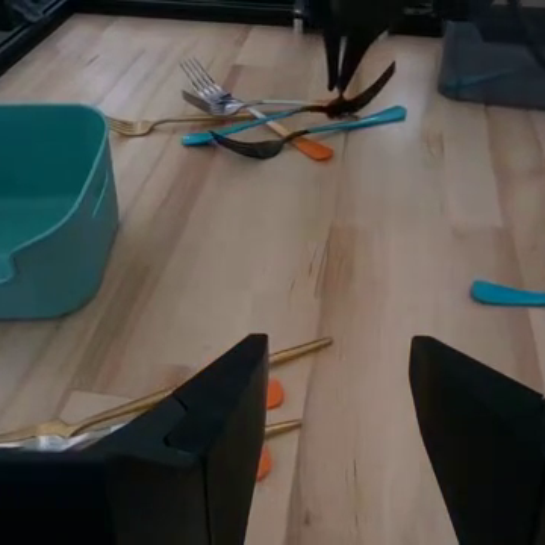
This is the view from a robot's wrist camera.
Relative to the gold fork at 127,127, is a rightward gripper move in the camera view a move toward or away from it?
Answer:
away from
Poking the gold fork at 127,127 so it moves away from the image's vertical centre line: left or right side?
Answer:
right
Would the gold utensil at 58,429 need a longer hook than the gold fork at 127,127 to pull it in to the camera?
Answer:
no
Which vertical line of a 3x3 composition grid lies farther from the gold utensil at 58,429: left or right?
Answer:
right
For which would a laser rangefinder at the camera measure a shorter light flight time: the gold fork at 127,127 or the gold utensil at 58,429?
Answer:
the gold utensil
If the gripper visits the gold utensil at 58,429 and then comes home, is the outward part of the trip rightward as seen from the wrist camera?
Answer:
no
